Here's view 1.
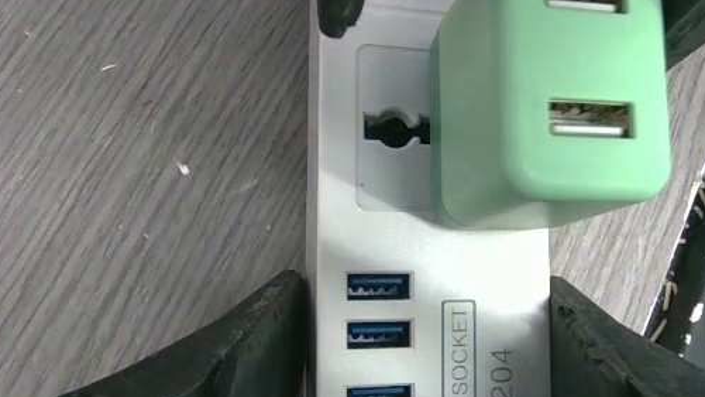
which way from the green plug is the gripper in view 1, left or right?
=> Left
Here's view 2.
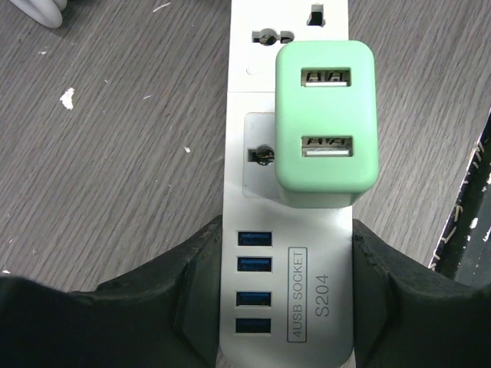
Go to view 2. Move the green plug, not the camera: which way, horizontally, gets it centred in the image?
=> Left
